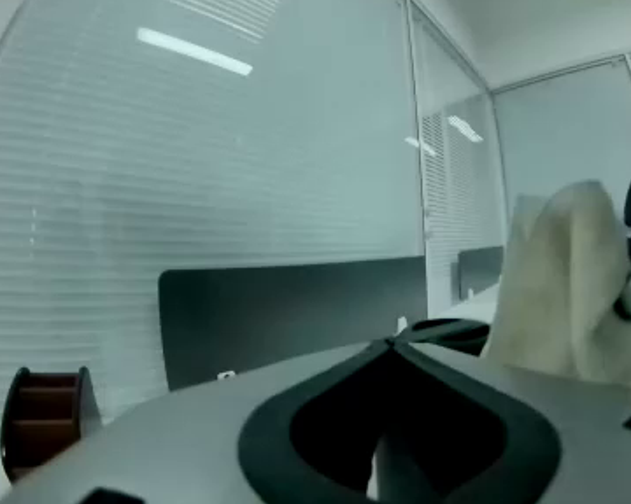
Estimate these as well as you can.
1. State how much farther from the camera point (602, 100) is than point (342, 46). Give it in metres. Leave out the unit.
0.239
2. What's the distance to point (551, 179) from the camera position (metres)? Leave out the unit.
1.335
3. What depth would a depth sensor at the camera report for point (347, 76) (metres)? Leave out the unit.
0.726
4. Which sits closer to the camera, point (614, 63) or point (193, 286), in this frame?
point (193, 286)
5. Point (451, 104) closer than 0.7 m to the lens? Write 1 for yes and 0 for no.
0
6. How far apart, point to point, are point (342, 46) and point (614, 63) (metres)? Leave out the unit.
2.110
